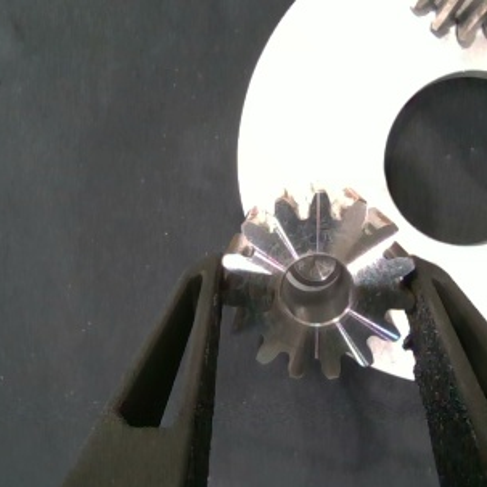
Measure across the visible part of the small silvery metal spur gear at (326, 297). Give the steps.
Actual size ~ 4.1 cm
Edges: (280, 198), (357, 362)
Size in the image = sqrt((357 - 280)**2 + (362 - 198)**2) = 181 px
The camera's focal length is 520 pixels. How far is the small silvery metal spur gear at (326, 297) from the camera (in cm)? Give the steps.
Depth = focal length * actual size / size in the image = 520 * 4.1 / 181 = 11.8 cm
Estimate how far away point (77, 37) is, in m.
0.162
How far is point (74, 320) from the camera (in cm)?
17.5
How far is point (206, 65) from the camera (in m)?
0.161
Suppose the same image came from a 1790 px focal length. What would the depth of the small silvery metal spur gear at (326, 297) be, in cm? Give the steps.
Depth = focal length * actual size / size in the image = 1790 * 4.1 / 181 = 40.5 cm
